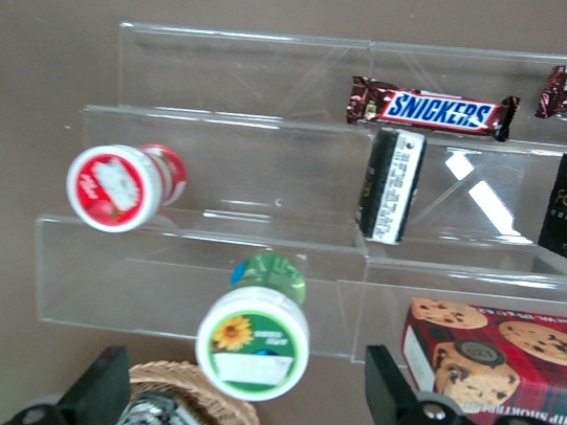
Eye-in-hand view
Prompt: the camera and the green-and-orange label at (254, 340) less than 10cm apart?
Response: No.

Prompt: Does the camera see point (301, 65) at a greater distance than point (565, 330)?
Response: Yes.

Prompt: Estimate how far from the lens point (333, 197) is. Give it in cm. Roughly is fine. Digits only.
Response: 41

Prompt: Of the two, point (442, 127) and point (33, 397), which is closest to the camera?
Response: point (442, 127)

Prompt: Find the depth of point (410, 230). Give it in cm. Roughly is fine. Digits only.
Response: 41

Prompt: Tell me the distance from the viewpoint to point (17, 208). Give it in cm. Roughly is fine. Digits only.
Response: 43

